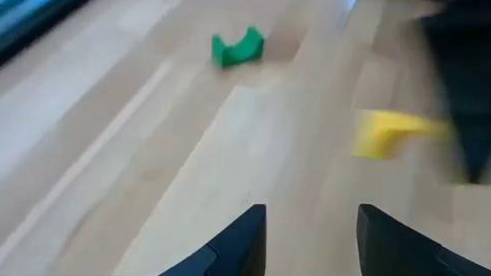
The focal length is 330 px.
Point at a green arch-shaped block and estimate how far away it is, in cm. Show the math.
Position in the image: (237, 49)
Opposite edges: (211, 53), (264, 41)
Size in pixels = sqrt((264 - 211)**2 + (53 - 41)**2) = 54 px
Actual size ~ 7.0 cm
Depth = focal length * actual size / size in pixels = 330 * 7.0 / 54 = 42.8 cm
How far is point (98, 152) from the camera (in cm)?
33.2
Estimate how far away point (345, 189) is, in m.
0.350
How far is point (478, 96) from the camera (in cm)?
14.9
